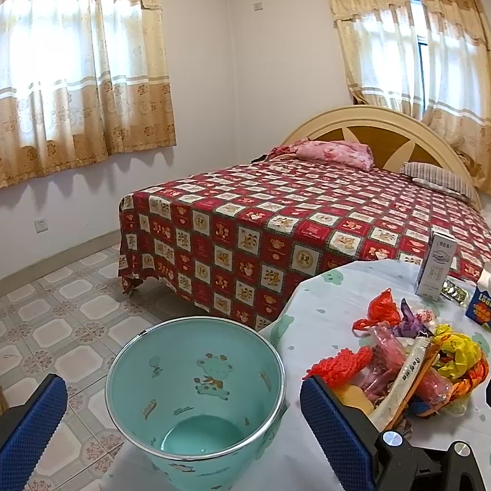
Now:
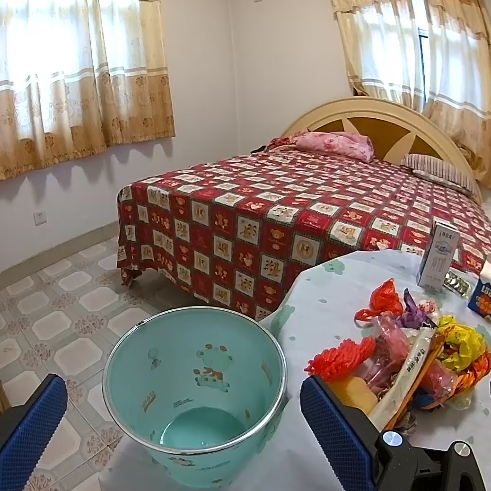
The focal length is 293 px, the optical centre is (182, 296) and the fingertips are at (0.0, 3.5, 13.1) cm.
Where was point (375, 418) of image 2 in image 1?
[373, 421]
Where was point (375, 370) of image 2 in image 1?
[372, 378]
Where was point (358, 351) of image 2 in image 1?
[355, 360]
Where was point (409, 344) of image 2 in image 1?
[405, 353]
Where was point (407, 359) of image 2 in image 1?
[402, 368]
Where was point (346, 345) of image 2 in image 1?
[343, 354]
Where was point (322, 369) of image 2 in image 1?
[320, 376]
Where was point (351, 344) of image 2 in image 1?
[348, 353]
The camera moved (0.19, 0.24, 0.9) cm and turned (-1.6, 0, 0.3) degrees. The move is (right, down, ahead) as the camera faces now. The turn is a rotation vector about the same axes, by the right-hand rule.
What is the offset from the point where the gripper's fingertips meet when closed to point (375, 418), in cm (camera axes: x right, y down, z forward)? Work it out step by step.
Match in image 1: (373, 421)
Lens distortion: too large to triangulate
Depth by eye ~ 19.6 cm
Right of the camera ~ 16.6 cm
Down from the camera ~ 10.5 cm
Offset = (right, down, depth) - fingertips = (16.6, 10.5, 19.6) - (0.0, 3.5, 13.1) = (16.6, 7.0, 6.5) cm
Is that point where the fingertips would close? no
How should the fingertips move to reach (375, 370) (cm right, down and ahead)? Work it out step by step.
Match in image 1: (372, 378)
Lens distortion: too large to triangulate
Depth by eye ~ 27.0 cm
Right of the camera ~ 21.7 cm
Down from the camera ~ 8.3 cm
Offset = (right, down, depth) - fingertips = (21.7, 8.3, 27.0) - (0.0, 3.5, 13.1) = (21.7, 4.8, 13.9) cm
Is that point where the fingertips would close? no
